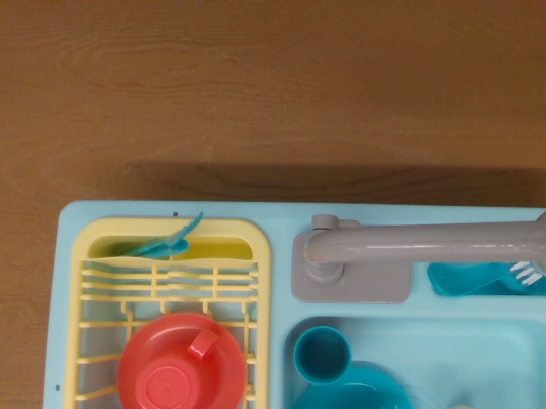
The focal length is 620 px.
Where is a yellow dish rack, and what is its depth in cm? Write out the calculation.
Pixel: (97, 308)
Endpoints: (66, 348), (269, 353)
Size in the image = √((269 - 66)² + (353 - 348)²) = 203 px
Physical size ≈ 14.1 cm
Distance from the camera = focal length · physical size / size in the image = 620 · 14.1 / 203 = 43.1 cm
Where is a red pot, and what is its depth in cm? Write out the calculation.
Pixel: (181, 377)
Endpoints: (118, 378), (245, 378)
Size in the image = 245 - 118 = 127 px
Physical size ≈ 9.6 cm
Distance from the camera = focal length · physical size / size in the image = 620 · 9.6 / 127 = 46.9 cm
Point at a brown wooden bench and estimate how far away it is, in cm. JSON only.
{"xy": [307, 92], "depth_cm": 57.1}
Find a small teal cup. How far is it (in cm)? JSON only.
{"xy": [323, 354], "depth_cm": 49.5}
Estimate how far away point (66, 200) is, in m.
0.56
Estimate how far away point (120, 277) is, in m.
0.48
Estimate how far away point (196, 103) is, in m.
0.57
